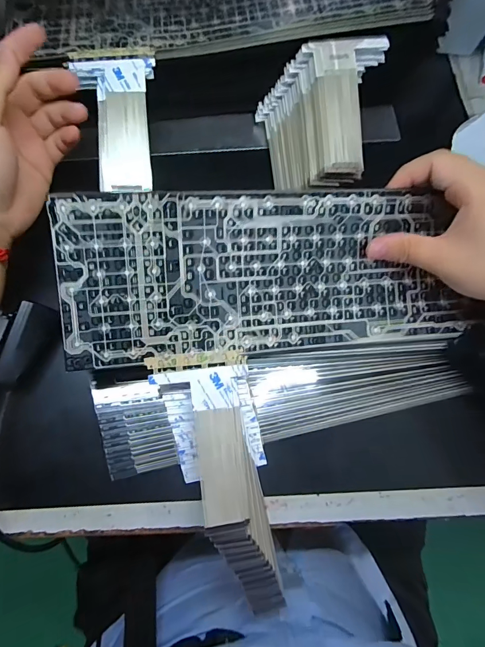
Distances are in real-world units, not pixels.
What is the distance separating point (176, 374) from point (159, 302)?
0.178ft

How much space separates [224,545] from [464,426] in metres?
0.22

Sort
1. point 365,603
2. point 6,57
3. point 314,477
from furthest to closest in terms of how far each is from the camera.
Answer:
point 365,603
point 314,477
point 6,57

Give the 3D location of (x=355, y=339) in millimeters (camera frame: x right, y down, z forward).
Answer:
(87, 12, 305)

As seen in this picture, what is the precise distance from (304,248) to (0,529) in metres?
0.31

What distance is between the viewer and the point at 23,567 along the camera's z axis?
1.524 feet

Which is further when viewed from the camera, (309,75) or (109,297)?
(309,75)

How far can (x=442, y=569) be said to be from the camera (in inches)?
20.88

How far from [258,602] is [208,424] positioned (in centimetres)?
14.3

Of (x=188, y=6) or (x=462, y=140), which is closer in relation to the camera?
(x=188, y=6)

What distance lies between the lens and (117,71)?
0.972ft

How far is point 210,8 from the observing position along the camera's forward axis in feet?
1.06

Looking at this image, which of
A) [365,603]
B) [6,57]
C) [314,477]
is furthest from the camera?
[365,603]

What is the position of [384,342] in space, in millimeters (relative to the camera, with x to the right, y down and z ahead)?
(112, 15, 311)

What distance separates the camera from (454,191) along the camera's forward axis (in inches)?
10.60

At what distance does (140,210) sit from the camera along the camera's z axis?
0.789 feet

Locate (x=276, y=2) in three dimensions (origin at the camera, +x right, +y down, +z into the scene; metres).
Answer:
(0.028, -0.286, 0.324)

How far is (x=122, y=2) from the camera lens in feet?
1.06

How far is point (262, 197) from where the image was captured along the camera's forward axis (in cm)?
26.4

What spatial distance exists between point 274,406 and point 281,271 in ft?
0.36

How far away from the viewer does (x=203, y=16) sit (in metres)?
0.32

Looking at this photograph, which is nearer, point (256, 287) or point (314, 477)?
point (256, 287)

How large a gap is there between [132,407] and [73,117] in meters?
0.23
